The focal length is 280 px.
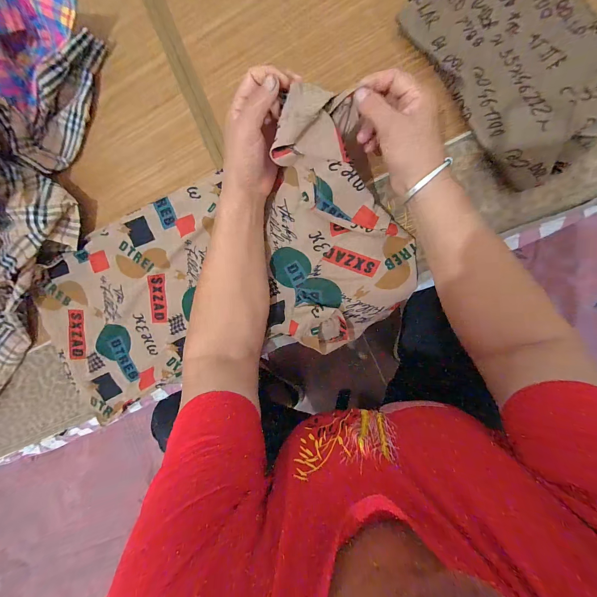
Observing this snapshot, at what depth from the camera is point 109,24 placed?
390 millimetres

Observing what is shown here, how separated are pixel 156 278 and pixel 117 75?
28.7cm

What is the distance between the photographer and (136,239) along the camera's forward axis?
39.1cm

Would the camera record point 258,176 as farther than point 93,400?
No

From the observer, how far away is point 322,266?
34.5 cm

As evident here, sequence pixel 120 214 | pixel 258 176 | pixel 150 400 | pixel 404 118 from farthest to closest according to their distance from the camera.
pixel 150 400, pixel 120 214, pixel 258 176, pixel 404 118

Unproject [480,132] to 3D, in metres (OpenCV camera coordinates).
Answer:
(0.206, -0.188, 0.312)

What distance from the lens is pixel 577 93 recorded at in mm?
281

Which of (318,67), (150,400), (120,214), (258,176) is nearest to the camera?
(258,176)

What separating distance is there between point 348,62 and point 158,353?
45.8 cm

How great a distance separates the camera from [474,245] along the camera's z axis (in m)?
0.274

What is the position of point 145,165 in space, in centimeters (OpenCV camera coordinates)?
(-21.4, -18.6, 38.4)

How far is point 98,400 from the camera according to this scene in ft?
1.361

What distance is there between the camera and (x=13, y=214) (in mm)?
356

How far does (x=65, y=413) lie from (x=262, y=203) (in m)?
0.453

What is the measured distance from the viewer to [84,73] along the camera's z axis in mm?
381

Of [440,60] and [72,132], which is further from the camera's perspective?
[72,132]

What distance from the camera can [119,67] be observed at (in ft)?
1.260

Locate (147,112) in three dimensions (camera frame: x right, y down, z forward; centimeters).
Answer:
(-21.0, -25.9, 38.4)

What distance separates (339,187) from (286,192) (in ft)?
0.199

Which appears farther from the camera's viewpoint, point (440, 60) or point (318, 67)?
point (318, 67)

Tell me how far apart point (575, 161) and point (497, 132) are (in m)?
0.089

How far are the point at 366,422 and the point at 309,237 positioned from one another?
225 mm
